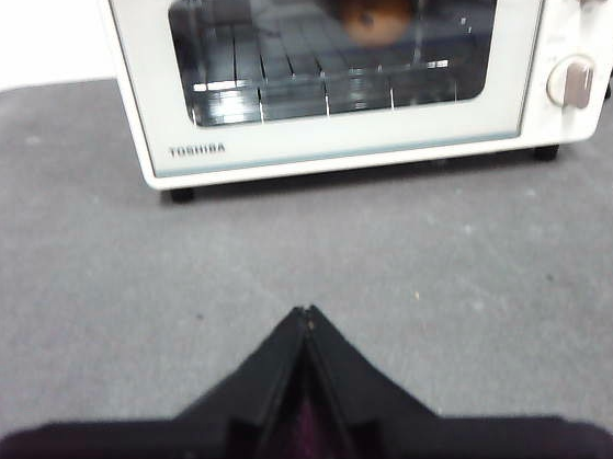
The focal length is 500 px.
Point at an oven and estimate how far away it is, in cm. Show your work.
Pixel: (329, 135)
Endpoints: (117, 81), (611, 81)
Size in the image = 611 - 117 = 494 px
Actual size ≈ 36.4 cm
Distance = focal length × actual size / size in the image = 500 × 36.4 / 494 = 36.8 cm
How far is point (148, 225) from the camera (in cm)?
39.4
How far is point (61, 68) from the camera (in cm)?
72.1
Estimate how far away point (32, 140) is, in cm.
55.3
